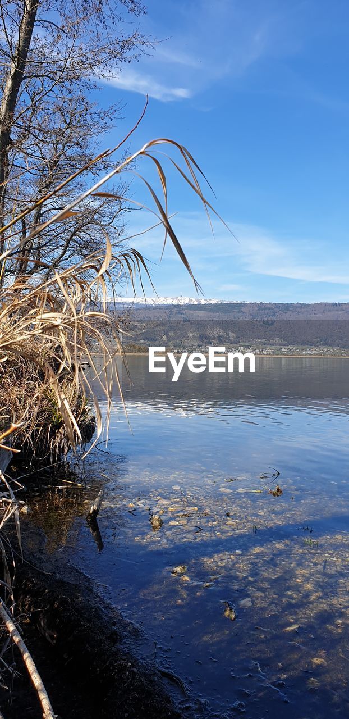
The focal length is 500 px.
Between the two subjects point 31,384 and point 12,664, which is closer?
point 12,664

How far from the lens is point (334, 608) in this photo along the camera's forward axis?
5449mm

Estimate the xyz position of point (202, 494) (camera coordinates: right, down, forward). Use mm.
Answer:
(525, 2550, 9516)

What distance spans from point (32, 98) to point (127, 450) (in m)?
8.64

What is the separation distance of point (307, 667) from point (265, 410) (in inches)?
828

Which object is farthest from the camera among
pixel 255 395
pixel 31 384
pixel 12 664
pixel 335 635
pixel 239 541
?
pixel 255 395

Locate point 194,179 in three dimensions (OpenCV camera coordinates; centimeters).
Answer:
(7, -66, 185)

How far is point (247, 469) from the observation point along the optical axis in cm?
1202

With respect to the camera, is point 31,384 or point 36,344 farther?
point 31,384

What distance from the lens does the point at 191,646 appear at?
15.1ft

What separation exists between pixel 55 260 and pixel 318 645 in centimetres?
988

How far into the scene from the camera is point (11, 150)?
31.8ft

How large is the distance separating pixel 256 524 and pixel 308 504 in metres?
1.73

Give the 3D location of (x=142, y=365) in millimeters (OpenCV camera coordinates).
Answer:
(-4702, 859, 73375)

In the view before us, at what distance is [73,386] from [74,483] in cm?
683

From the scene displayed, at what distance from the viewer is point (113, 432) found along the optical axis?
17.4 m

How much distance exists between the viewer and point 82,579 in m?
5.43

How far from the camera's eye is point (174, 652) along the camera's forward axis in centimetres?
445

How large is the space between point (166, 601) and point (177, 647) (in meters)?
0.83

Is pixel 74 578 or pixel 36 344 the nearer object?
pixel 36 344

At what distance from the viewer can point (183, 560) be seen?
6406mm

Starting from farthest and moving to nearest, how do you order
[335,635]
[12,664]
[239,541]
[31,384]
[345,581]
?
[31,384]
[239,541]
[345,581]
[335,635]
[12,664]

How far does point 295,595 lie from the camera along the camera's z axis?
18.7 feet
